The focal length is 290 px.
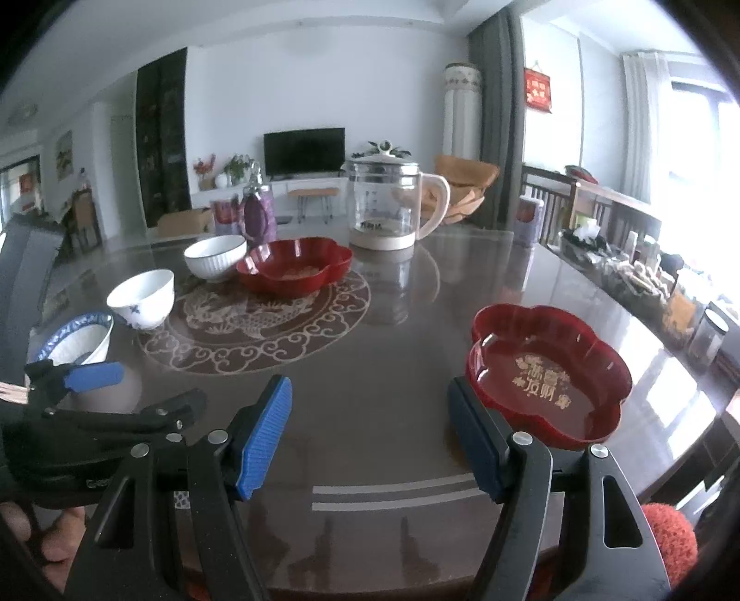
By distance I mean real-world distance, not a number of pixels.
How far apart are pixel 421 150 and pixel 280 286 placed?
3.00m

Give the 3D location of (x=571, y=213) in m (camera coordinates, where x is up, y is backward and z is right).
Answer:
(0.628, -1.504, 1.407)

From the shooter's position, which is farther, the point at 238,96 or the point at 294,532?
the point at 238,96

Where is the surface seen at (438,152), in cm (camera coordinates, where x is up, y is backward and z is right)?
(169.7, -277.4, 80.7)

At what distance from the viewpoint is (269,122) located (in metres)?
2.50

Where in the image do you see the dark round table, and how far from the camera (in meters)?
(416, 301), 0.395 meters

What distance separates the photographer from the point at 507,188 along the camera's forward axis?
224.6 cm

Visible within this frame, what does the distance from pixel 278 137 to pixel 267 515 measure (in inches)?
126.93

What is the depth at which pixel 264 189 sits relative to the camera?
1.730 ft

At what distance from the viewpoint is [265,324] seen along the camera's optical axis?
0.34m

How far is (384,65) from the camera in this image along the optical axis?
226.0 cm

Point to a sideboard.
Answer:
[648, 282]

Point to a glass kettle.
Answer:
(391, 203)

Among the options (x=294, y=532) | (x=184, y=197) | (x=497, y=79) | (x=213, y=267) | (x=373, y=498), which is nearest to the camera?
(x=294, y=532)

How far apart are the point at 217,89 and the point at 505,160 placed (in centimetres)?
313.0

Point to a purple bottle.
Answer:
[259, 214]

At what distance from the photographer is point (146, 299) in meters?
0.28

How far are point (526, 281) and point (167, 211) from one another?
371.0 centimetres

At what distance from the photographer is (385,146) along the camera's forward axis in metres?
2.65

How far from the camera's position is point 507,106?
1.84m

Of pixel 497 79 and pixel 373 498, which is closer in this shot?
pixel 373 498
